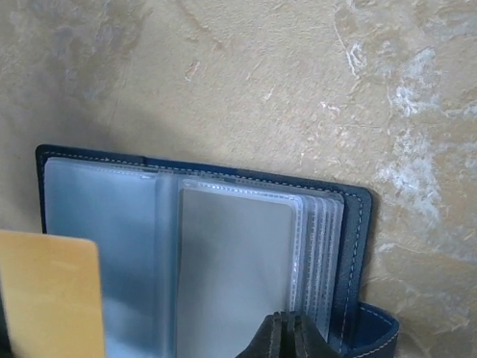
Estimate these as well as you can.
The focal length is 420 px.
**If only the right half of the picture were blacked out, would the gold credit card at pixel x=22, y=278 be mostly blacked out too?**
No

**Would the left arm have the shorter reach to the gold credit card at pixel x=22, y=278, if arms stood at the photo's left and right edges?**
Yes

